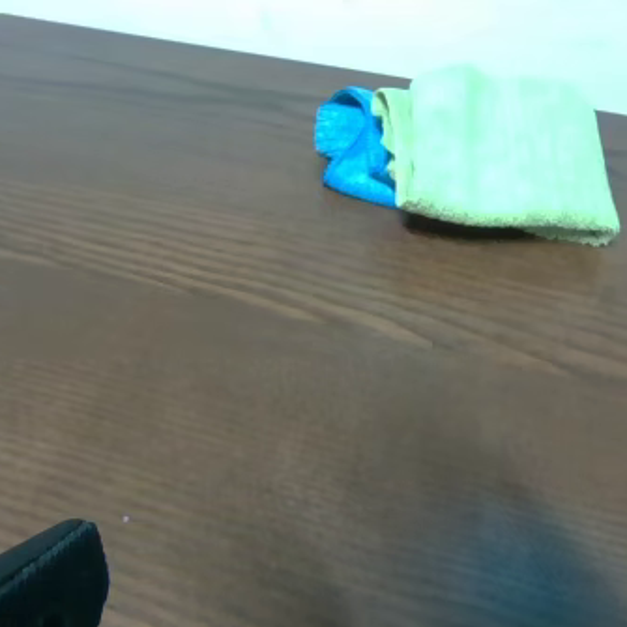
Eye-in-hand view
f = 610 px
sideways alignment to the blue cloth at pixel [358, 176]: 1.3cm left
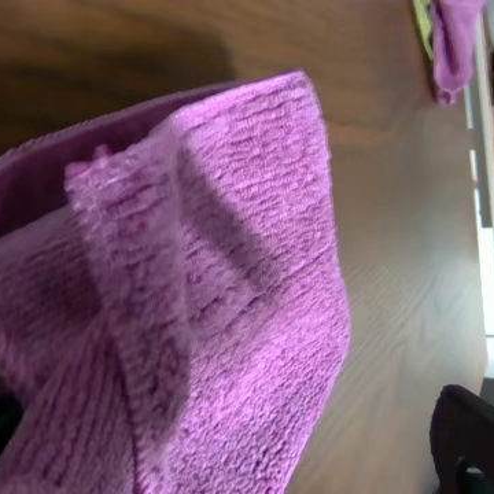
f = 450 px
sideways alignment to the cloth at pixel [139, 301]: 1.8cm left
